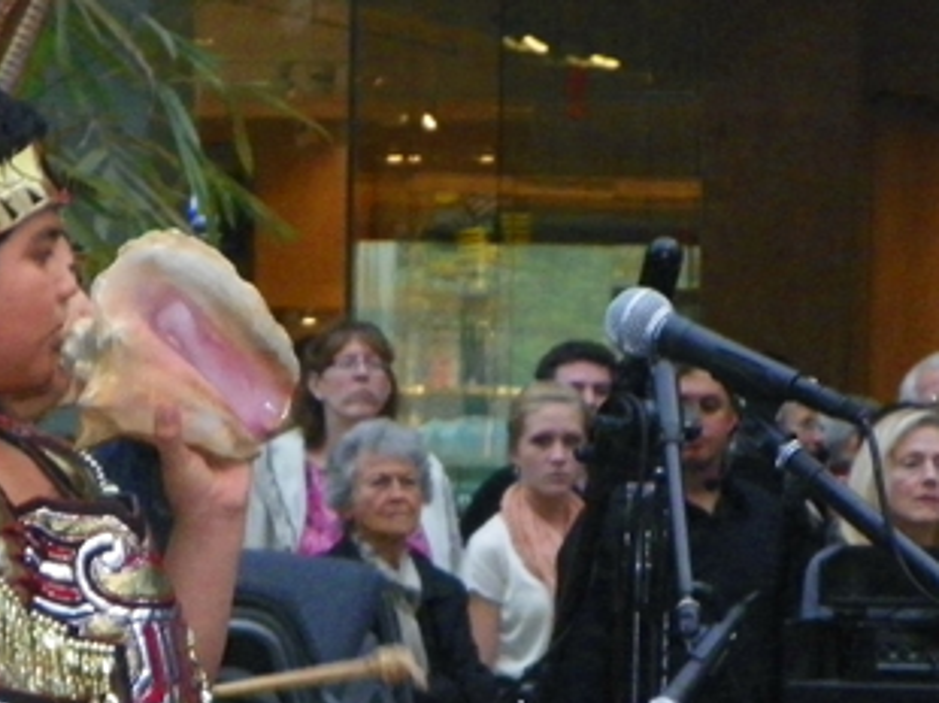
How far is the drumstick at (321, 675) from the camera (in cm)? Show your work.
Opposite edges: (215, 685), (422, 670)
Real span across the line of sight ≈ 19.2 cm
Span in pixels = √((422 - 215)² + (685 - 670)²) = 208 px
Focal length ≈ 6950 px
Distance = focal length × real span / span in pixels = 6950 × 19.2 / 208 = 641.5 cm
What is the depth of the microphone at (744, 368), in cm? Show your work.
Opposite edges: (619, 294), (860, 425)
Real span across the line of sight ≈ 23.7 cm
Span in pixels = √((860 - 619)² + (425 - 294)²) = 274 px
Distance = focal length × real span / span in pixels = 6950 × 23.7 / 274 = 601.1 cm
